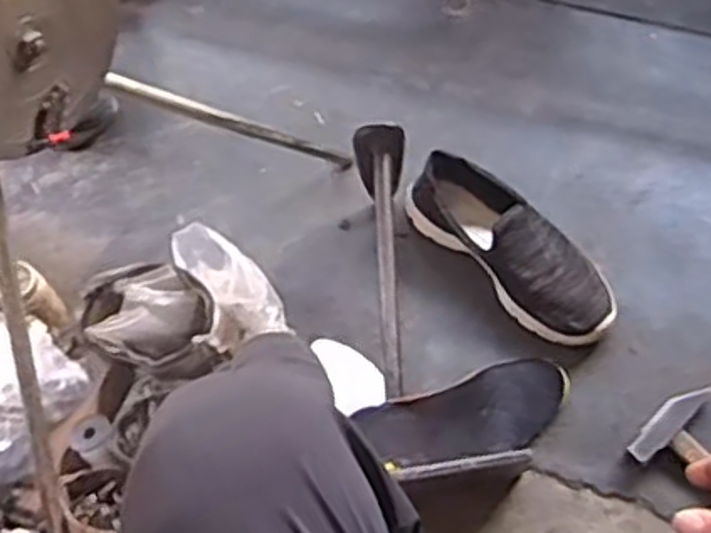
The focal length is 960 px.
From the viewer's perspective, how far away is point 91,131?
3.745ft

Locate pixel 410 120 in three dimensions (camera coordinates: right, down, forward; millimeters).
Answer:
(67, -175, 1141)

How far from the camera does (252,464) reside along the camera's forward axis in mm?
530

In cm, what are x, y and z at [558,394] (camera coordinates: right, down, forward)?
(19.9, 12.5, 92.7)

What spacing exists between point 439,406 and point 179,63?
57.0cm

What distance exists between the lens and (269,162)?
110.7cm

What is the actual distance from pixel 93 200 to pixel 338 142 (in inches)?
11.09

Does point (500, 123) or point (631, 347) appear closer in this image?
point (631, 347)

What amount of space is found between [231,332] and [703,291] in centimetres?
48.3

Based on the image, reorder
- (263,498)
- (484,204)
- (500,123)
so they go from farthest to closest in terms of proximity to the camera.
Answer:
(500,123), (484,204), (263,498)

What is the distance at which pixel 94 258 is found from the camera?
109.0cm

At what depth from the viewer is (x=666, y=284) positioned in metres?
0.972

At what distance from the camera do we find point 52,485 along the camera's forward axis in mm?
838

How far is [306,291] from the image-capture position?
103.4 cm

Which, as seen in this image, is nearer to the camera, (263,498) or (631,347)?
(263,498)

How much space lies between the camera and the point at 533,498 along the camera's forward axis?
88.6 cm

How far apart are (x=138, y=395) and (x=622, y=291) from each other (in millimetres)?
488

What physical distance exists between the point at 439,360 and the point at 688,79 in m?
0.475

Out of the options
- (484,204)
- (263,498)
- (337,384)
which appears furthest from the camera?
(484,204)

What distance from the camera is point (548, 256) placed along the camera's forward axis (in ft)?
3.124

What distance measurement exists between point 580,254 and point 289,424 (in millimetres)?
512

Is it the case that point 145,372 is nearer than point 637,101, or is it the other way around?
point 145,372

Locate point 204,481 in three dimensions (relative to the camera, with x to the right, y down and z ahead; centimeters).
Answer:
(-7.9, 11.3, 52.0)
